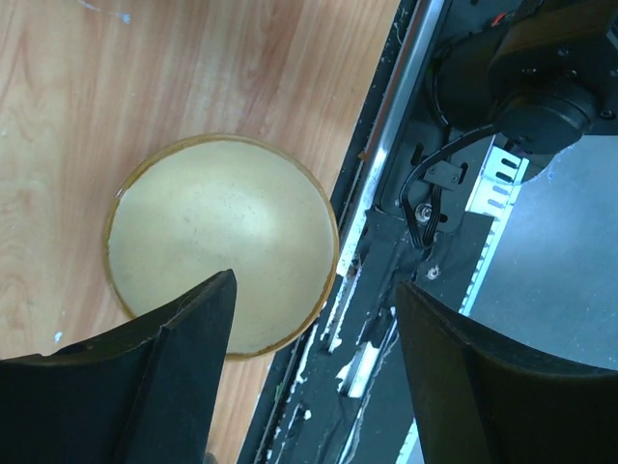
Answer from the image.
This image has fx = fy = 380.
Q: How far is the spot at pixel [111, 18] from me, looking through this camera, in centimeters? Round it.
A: 20 cm
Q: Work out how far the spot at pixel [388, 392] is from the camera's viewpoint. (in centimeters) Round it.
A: 31 cm
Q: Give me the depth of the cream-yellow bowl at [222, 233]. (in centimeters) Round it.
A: 19 cm
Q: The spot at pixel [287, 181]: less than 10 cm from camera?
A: no
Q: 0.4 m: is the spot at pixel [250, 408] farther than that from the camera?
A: no
